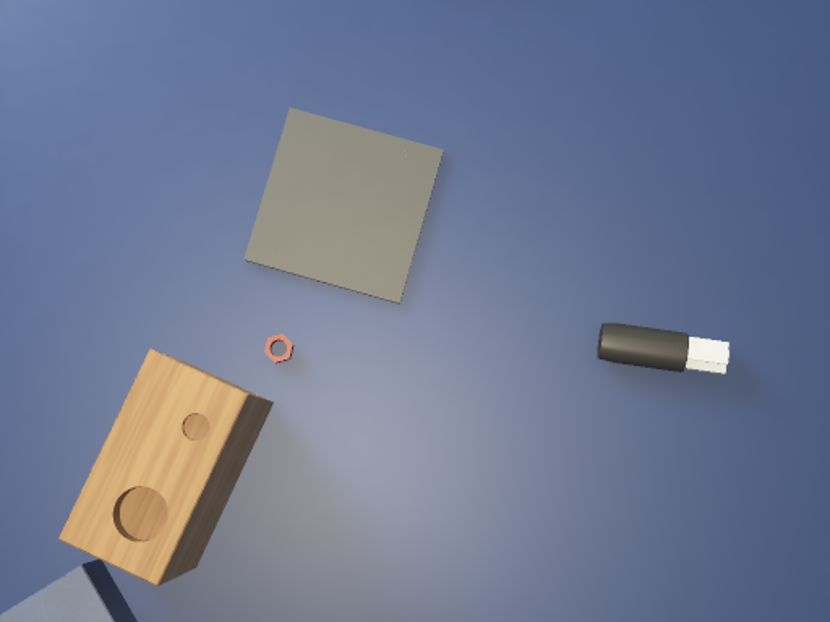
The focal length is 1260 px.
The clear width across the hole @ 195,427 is 9 millimetres.
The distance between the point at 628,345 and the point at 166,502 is 175 millimetres.
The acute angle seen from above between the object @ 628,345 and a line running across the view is 8°.
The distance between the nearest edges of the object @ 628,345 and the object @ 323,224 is 75 millimetres.
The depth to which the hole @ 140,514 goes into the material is 9 millimetres.
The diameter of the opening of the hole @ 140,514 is 18 millimetres.
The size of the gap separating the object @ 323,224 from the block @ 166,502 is 44 millimetres.
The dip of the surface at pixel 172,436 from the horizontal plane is 0°.
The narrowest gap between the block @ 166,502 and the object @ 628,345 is 122 millimetres.
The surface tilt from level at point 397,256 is 0°.
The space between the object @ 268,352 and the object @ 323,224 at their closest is 23 millimetres.
